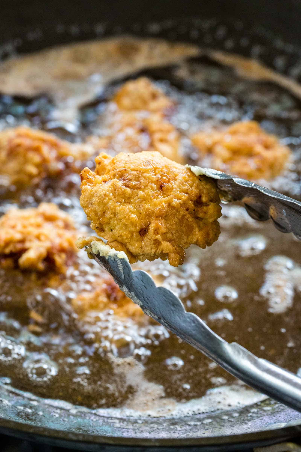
Depth estimate for the fried fritter near <149, 206>, please.
(A) 23 inches
(B) 12 inches
Answer: (B)
What's the straight distance from the fried fritter near <149, 206> over to point <234, 232>?
(A) 9 inches
(B) 14 inches
(C) 6 inches
(D) 23 inches
Answer: (C)
Figure out whether point <134, 252> or point <234, 232> is nearer the camera.
(A) point <134, 252>
(B) point <234, 232>
Answer: (A)
I'd like to know the distance between point <259, 244> and point <79, 288>. No need to be exact.
Answer: 4 inches
So how far away from us is point <259, 244> in this picture?
(A) 26 inches
(B) 8 inches
(C) 17 inches
(D) 12 inches
Answer: (C)
